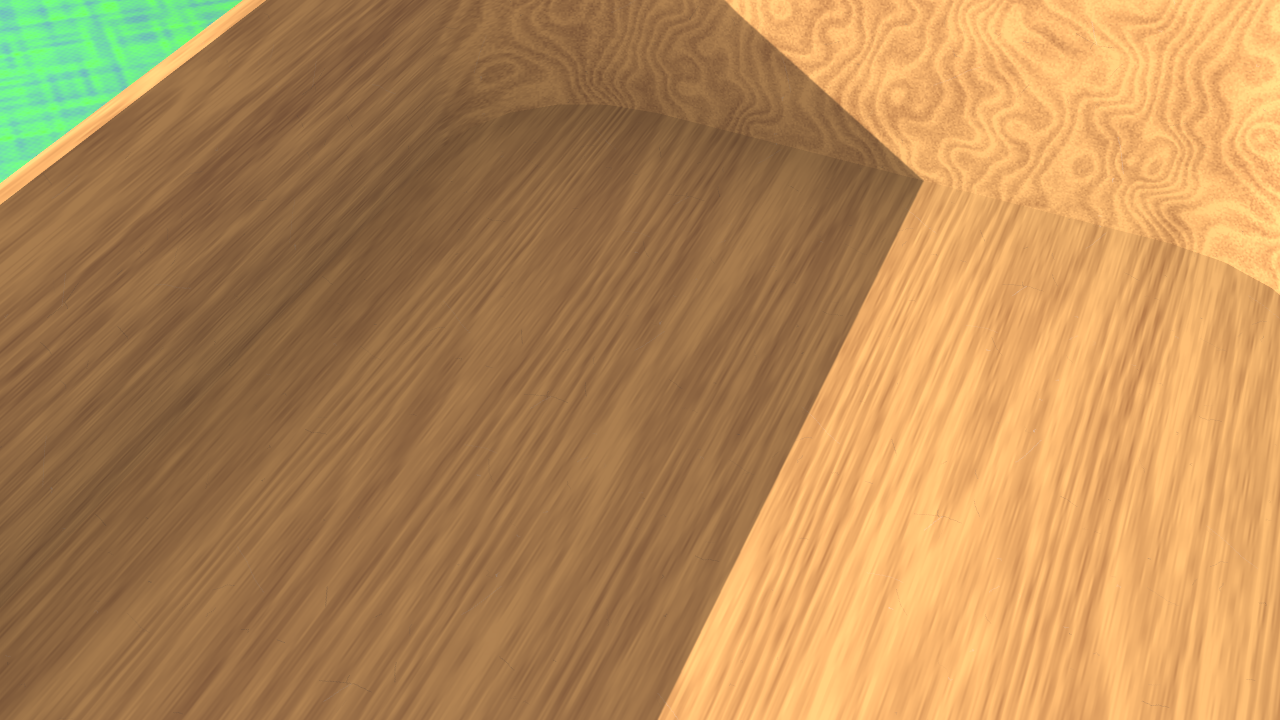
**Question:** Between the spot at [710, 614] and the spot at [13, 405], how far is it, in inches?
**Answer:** A straight line from the spot at [13, 405] to the spot at [710, 614] would be 4.1 inches long.

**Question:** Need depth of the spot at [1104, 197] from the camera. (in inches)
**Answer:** Looking through the camera, the spot at [1104, 197] is about 12.9 inches away.

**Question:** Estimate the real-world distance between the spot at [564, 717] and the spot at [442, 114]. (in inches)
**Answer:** Between the spot at [564, 717] and the spot at [442, 114], the distance is 5.8 inches.

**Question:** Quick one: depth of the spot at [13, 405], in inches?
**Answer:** The z-distance from the camera to the spot at [13, 405] is 9.0 inches.

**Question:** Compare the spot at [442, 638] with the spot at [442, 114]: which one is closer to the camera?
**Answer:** From the camera's viewpoint, the closer of the spot at [442, 638] and the spot at [442, 114] is the spot at [442, 638].

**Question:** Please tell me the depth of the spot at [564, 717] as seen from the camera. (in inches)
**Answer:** In this image, the depth of the spot at [564, 717] is roughly 9.0 inches.

